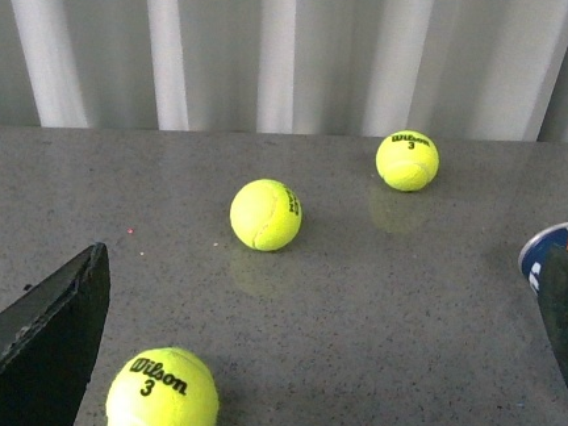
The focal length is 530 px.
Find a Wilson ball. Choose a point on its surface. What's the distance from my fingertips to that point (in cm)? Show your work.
Where the fingertips would meet: at (317, 266), depth: about 10.2 cm
Wilson ball: at (163, 405), depth: about 30.5 cm
Forward = object depth - fingertip depth = 30.5 - 10.2 = 20.3 cm
Right of the fingertips: about -7.2 cm
Down from the fingertips: about 12.4 cm
Distance = sqrt(forward^2 + right^2 + down^2) = sqrt(20.3^2 + (-7.2)^2 + 12.4^2) = 24.9 cm
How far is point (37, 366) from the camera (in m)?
0.074
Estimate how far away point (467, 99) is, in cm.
70.6
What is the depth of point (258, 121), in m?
0.721
